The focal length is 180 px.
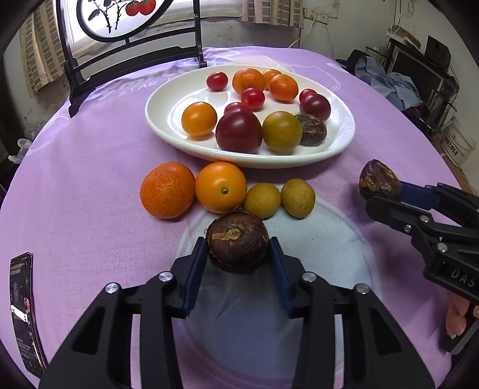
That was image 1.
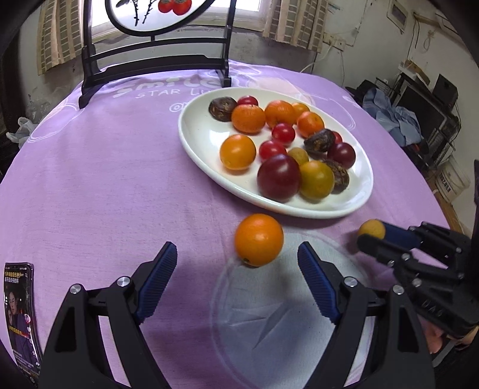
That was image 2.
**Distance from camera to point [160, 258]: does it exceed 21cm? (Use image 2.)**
No.

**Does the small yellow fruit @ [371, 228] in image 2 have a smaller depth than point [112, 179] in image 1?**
Yes.

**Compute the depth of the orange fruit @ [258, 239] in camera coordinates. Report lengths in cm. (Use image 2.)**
Roughly 12.2cm.

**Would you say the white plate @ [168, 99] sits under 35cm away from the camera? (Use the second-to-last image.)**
Yes.

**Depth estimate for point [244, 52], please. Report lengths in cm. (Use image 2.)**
Roughly 80.8cm.

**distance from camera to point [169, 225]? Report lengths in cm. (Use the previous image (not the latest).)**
Roughly 13.5cm.

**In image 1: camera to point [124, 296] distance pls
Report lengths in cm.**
Roughly 6.6cm.

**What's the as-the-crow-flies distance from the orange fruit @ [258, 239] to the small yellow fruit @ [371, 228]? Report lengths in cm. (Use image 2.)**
Roughly 10.7cm.

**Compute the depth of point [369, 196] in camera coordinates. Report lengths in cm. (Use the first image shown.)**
Roughly 11.2cm.

